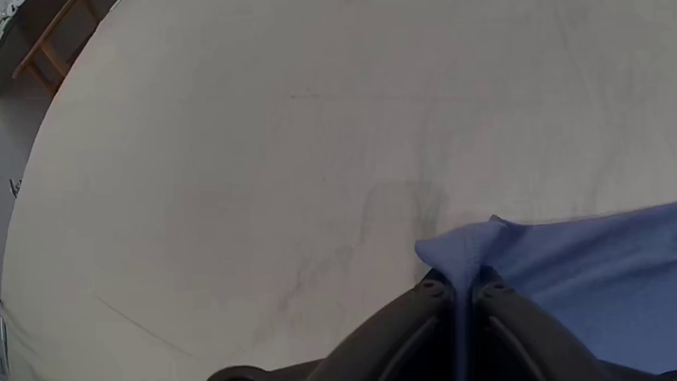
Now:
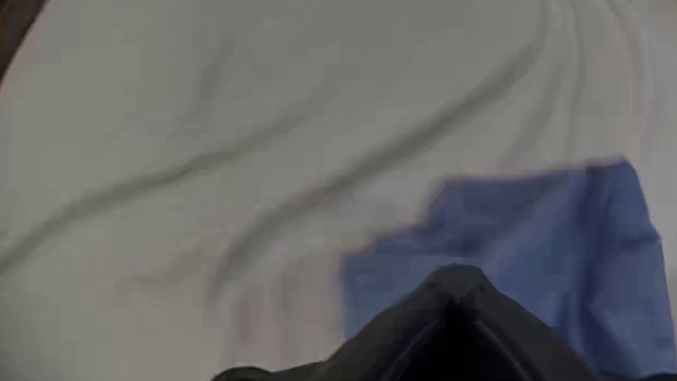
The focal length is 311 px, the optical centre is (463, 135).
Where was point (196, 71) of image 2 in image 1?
[340, 274]
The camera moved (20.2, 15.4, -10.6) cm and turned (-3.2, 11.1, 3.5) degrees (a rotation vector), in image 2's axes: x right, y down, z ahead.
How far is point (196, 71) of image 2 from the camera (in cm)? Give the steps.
In image 1: (340, 274)
Lens distortion: too large to triangulate
Depth by eye ≈ 26.3 cm
